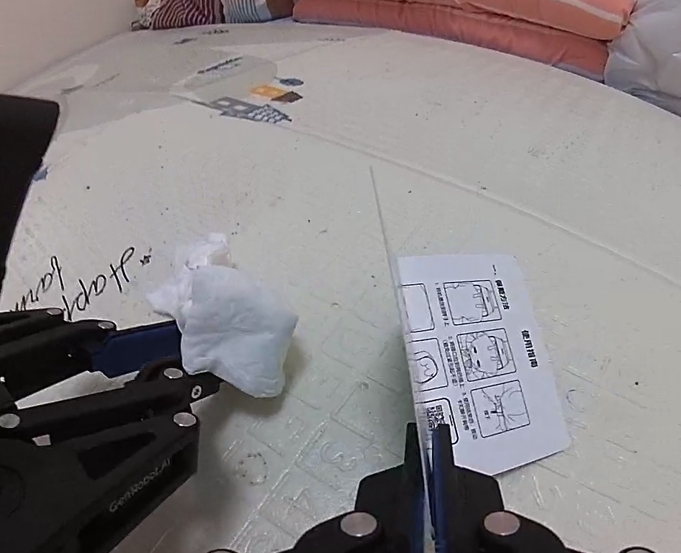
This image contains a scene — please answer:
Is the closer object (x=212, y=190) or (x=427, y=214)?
(x=427, y=214)

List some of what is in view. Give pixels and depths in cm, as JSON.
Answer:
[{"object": "folded paper card", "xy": [483, 359], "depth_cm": 15.4}]

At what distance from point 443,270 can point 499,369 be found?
0.141ft

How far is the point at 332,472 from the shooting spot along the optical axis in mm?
158

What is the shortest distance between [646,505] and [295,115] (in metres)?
0.381

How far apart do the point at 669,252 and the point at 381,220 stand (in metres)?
0.197

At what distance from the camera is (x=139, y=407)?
0.118m

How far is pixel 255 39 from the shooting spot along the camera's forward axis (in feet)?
2.168

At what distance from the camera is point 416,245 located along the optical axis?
247 mm

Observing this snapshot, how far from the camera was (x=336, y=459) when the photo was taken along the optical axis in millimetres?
161

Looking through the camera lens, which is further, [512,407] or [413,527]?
[512,407]

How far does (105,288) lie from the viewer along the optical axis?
0.238 metres

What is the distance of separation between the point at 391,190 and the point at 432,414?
180 millimetres

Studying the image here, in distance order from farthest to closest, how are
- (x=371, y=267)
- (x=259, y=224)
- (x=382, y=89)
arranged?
(x=382, y=89)
(x=259, y=224)
(x=371, y=267)

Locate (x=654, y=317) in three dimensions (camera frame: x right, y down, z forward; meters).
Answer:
(0.172, 0.019, 0.201)

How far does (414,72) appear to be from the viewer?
0.468 metres

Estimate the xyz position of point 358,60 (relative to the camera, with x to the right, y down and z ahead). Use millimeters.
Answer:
(12, -270, 508)

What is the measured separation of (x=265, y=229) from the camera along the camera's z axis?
0.263 metres
